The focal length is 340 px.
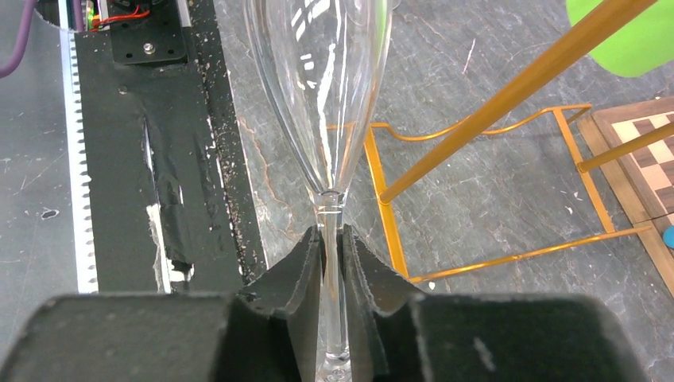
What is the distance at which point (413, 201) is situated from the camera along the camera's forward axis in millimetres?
364

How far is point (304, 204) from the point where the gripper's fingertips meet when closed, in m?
0.193

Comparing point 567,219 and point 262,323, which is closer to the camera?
point 262,323

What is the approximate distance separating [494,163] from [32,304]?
1.514ft

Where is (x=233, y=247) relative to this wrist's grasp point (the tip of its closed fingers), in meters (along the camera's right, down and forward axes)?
(-0.092, 0.033, 0.164)

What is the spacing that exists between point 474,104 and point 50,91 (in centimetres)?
46.0

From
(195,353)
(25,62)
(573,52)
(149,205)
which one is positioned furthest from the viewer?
(25,62)

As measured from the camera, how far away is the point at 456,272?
34.5cm

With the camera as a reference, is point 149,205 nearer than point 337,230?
No

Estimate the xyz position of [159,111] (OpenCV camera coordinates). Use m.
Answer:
(-0.177, -0.081, 0.342)

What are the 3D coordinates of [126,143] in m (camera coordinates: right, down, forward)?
(-0.198, -0.046, 0.324)

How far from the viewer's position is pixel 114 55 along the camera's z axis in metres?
0.349

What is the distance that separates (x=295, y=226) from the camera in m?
0.332

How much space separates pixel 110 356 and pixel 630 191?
0.526 metres

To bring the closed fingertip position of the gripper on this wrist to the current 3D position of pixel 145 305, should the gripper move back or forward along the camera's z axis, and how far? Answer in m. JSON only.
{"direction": "back", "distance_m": 0.116}

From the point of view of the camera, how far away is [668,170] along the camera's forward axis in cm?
41.6

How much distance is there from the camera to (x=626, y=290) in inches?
14.77

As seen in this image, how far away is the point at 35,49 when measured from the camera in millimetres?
341

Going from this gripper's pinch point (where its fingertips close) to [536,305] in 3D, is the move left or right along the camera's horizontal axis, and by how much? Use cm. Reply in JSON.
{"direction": "right", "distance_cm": 2.1}

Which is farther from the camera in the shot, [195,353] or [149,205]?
[149,205]

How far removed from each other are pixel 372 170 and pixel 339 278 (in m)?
0.193

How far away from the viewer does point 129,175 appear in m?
0.314

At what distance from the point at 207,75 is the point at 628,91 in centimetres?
57.6

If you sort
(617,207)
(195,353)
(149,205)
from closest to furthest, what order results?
1. (195,353)
2. (149,205)
3. (617,207)

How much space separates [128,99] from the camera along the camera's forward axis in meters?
0.339

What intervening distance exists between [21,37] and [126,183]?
0.633 ft

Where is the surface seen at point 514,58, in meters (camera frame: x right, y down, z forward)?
(0.247, -0.185, 0.470)
